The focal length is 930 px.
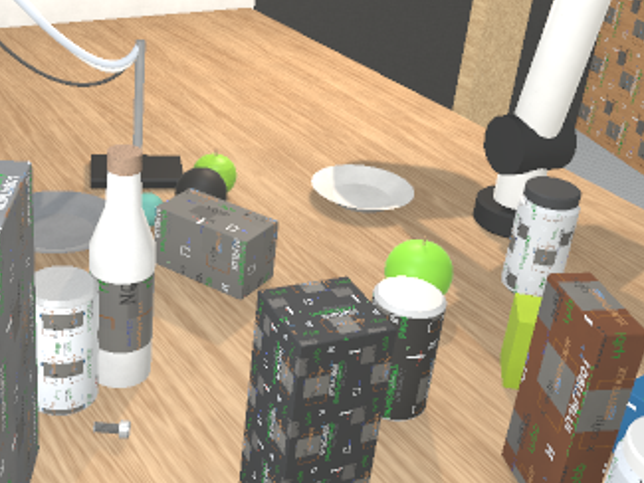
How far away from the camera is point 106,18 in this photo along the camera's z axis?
6.275 feet

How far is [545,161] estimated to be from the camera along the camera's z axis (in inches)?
47.28

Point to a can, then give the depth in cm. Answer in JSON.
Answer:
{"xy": [66, 339], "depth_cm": 78.8}

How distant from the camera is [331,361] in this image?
0.644 meters

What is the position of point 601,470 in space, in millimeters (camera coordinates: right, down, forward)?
(219, 180, 772)

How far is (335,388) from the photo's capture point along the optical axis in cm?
65.9

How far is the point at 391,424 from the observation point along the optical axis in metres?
0.881

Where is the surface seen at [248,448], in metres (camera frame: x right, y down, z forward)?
(-0.058, 0.162, 0.738)

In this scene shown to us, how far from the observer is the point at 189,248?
104.2cm

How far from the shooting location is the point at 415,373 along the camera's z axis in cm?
85.7

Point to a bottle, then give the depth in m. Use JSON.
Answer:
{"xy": [123, 274], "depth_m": 0.816}

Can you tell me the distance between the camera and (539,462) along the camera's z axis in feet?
2.614

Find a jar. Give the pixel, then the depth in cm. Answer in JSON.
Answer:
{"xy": [541, 234], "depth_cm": 106.4}
